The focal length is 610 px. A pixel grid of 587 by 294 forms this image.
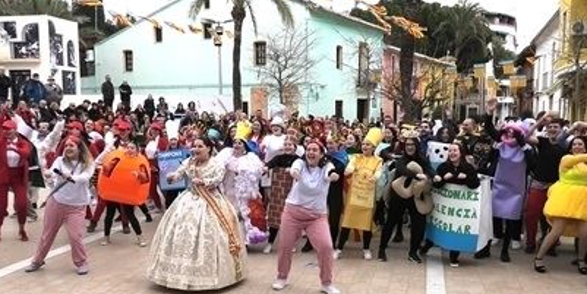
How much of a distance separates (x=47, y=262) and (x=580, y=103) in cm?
2417

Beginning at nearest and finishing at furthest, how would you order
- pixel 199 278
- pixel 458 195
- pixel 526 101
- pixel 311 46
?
1. pixel 199 278
2. pixel 458 195
3. pixel 311 46
4. pixel 526 101

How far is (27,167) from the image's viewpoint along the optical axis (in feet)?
30.3

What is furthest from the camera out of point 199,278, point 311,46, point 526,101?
point 526,101

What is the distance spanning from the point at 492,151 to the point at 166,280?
15.7 feet

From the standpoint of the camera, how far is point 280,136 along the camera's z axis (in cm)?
983

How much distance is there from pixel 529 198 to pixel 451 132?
2.55 meters

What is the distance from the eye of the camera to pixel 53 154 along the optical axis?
10.1m

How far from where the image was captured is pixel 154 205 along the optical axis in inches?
467

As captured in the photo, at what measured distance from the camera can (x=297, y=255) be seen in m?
8.48

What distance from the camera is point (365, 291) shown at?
6730 mm

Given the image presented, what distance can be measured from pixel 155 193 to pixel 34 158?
211 centimetres

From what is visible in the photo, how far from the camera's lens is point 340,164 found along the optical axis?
7.87 meters

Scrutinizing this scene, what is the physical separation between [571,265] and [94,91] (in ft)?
130

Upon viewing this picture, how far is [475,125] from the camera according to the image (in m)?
9.28

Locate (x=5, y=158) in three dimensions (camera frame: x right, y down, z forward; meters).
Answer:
(-4.15, 0.17, 8.97)

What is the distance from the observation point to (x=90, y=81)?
144 ft

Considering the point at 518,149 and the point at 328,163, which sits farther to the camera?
the point at 518,149

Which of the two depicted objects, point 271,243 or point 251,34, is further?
point 251,34

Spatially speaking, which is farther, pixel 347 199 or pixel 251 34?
pixel 251 34

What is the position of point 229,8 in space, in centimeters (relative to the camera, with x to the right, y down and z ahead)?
(-398, -862, 3844)

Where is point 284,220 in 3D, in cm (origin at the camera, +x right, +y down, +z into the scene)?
(-9, 80, 668)

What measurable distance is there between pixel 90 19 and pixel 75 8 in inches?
88.8
